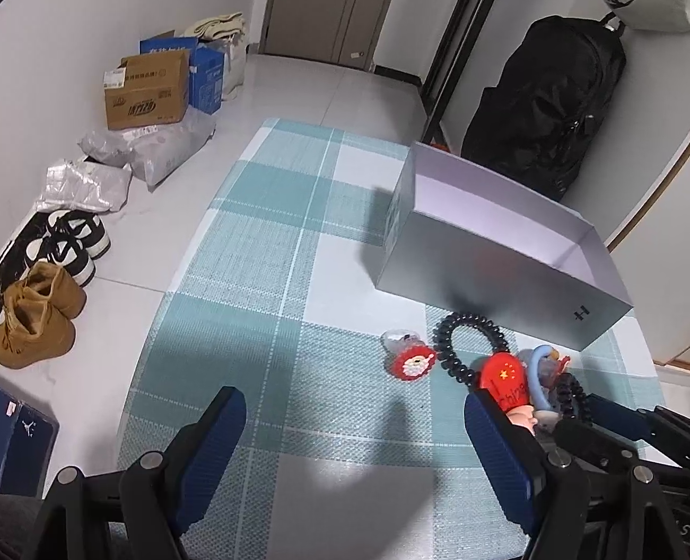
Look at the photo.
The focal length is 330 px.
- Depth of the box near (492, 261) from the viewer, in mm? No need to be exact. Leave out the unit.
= 168
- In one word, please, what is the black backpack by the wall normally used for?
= Carrying
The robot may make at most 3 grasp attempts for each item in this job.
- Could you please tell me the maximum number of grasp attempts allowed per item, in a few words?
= 3 attempts
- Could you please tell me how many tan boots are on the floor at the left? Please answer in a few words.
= Two boots
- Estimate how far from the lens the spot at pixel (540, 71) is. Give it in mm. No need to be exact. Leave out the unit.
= 402
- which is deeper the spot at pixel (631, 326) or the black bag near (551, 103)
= black bag near (551, 103)
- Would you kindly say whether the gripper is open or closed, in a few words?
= It is open
